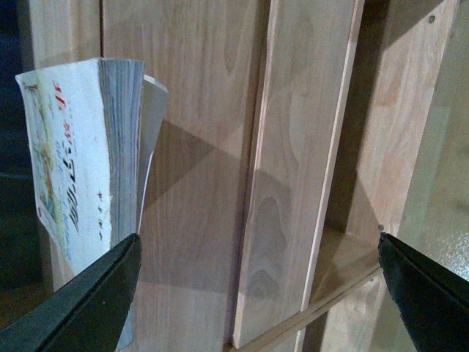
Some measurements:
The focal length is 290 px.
[request] Is the paperback at pixel [76, 169] inside a full-height crop that spans from the image's right edge to the gripper?
[reply] no
[request] Which way should I slide the picture under the crop box to centre the paperback at pixel [76, 169], right or left?
[reply] right
[request] Someone says the drawer fronts at pixel [293, 146] is nearer to the camera than the paperback at pixel [76, 169]. Are they right?
[reply] no
[request] Which wording, closer to or farther from, turns 'the paperback at pixel [76, 169] is ___ the lens than the drawer fronts at pixel [293, 146]' into a correct statement?
[reply] closer to
